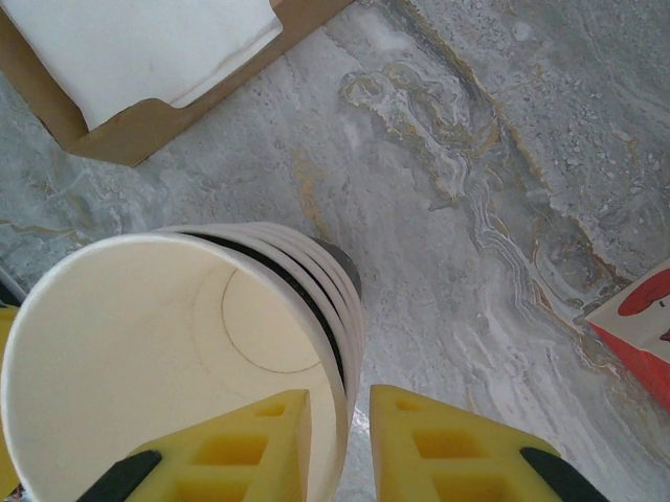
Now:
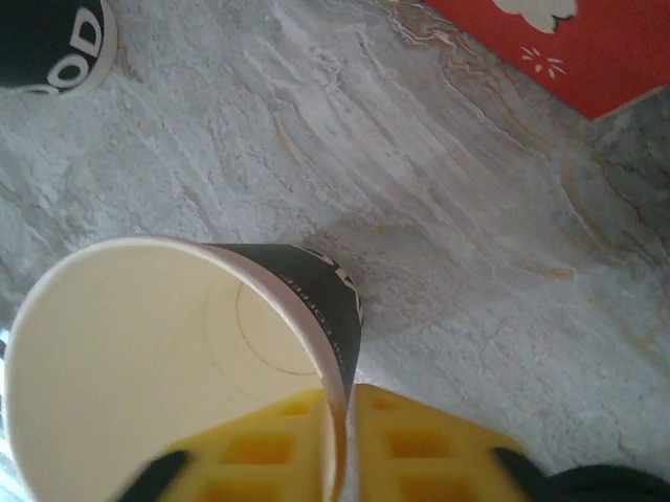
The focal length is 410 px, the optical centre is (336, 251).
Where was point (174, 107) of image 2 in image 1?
[386, 357]
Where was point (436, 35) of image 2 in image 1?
[606, 365]
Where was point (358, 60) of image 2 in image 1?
[543, 366]
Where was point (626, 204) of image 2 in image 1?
out of view
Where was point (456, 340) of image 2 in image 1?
out of view
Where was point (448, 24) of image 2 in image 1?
[618, 361]
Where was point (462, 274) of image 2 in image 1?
out of view
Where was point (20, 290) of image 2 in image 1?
hidden
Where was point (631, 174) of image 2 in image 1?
out of view
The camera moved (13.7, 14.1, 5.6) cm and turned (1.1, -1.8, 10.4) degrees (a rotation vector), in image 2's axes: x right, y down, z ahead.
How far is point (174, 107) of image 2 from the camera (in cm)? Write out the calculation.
In image 1: (386, 357)
Lens distortion: small
With the camera's turn undone = (386, 357) rotated by (-1.1, 1.8, -10.4) degrees = (419, 354)
Shift in y = 354 − 107 = 247 px
Pixels from centre = 354 − 251 = 103 px
Depth = (focal length × move down − pixels from centre × move ahead) / shift = (410 × 14.1 − 103 × 5.6) / 247 = (5781 − 576.8) / 247 = 5204.2 / 247 = 21.1 cm
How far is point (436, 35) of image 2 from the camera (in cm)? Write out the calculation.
In image 1: (606, 365)
Lens distortion: small
With the camera's turn undone = (606, 365) rotated by (-1.1, 1.8, -10.4) degrees = (644, 323)
Shift in y = 323 − 35 = 288 px
Pixels from centre = 323 − 251 = 72 px
Depth = (focal length × move down − pixels from centre × move ahead) / shift = (410 × 14.1 − 72 × 5.6) / 288 = (5781 − 403.2) / 288 = 5377.8 / 288 = 18.7 cm
